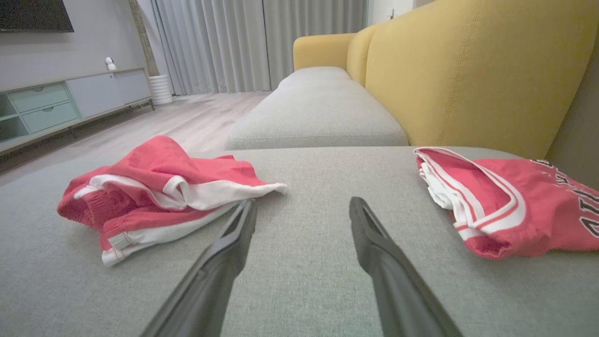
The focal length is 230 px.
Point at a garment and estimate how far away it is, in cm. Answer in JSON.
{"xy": [144, 199], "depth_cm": 23.4}
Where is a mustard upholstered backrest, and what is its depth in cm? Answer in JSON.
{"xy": [477, 61], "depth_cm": 47.3}
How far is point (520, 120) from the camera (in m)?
0.516
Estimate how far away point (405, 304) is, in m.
0.062
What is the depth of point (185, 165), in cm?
24.0
